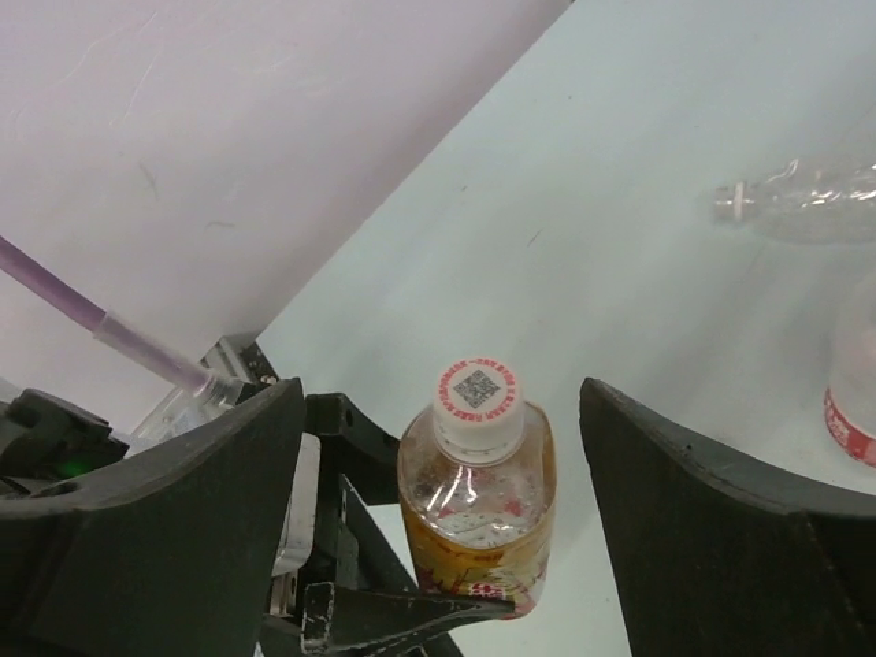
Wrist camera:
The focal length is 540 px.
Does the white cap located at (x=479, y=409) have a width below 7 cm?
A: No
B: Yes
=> B
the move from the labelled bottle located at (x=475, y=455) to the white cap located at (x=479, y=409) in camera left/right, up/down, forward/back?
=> right: 0.1 cm, up: 1.7 cm and back: 1.0 cm
